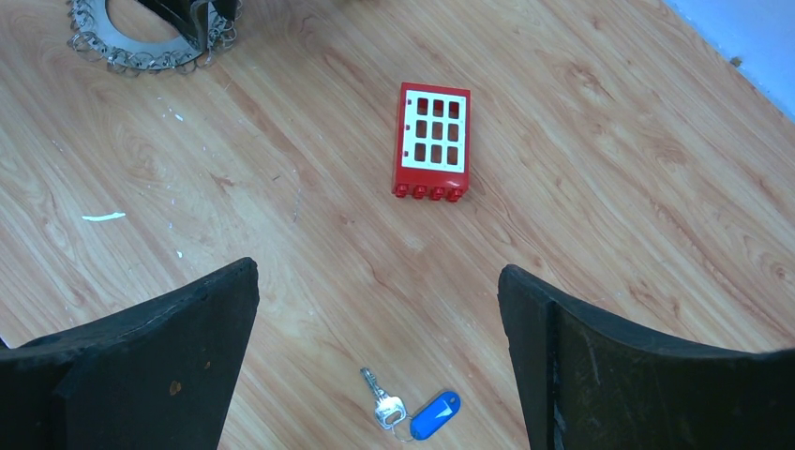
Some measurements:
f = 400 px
To grasp the red block, what opening width is needed? A rough figure will do.

64 mm.

Let me know the length of the red block. A rough figure will do.

100 mm.

dist the keys at (435, 415) to the red block at (431, 141)? A rough figure will do.

229 mm.

Guess how far the red block is from the lens. A rough figure will do.

349 mm.

